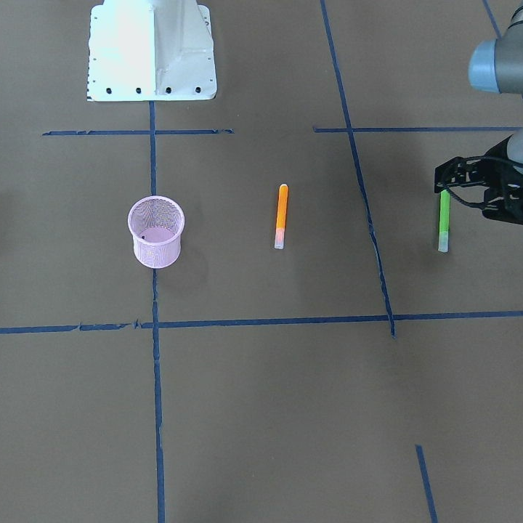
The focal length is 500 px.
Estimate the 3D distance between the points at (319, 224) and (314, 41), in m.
0.47
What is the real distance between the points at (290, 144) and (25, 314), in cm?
59.8
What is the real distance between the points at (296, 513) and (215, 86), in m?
0.81
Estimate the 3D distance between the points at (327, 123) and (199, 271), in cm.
42.7
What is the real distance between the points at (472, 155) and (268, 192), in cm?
43.4
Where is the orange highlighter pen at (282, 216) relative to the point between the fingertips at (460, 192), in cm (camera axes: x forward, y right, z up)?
2.3, -31.4, -4.1
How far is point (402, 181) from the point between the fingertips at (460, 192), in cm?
10.9
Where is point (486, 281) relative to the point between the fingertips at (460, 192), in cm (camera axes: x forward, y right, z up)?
-0.6, 4.3, -15.8
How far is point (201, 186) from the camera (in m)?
0.95
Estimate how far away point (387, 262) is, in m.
0.90
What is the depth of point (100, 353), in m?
0.81
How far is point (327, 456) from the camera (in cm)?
76.0
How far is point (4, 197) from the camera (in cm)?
92.4
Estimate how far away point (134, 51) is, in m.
1.01
